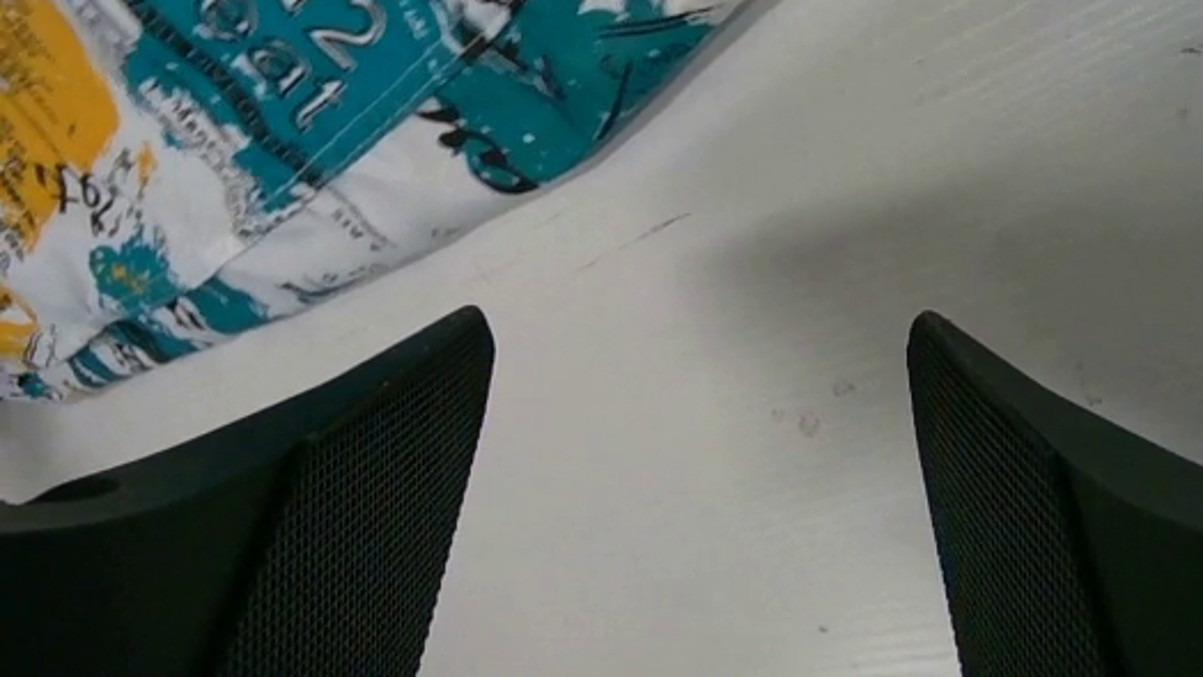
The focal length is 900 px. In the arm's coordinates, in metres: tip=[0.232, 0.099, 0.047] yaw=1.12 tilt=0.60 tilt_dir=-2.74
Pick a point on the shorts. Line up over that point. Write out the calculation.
Shorts: pixel (251, 8)
Going straight down, the gripper lands at: (787, 232)
Gap right in the picture: about -0.125 m
Gap up in the picture: about 0.033 m
Picture right, in the arm's axes = (cos(yaw), sin(yaw)) = (cos(1.12), sin(1.12)) = (0.436, 0.900)
Picture up, in the arm's axes = (-sin(yaw), cos(yaw)) = (-0.900, 0.436)
Move = gap right * picture right + gap up * picture up = -0.125 * (0.436, 0.900) + 0.033 * (-0.900, 0.436) = (-0.084, -0.098) m
New position = tip + move = (0.232, 0.099) + (-0.084, -0.098) = (0.148, 0.001) m
Length of the move = sqrt((-0.084)^2 + (-0.098)^2) = 0.129 m
Lined up already (within 0.02 m)? 0.129 >= 0.02, so no
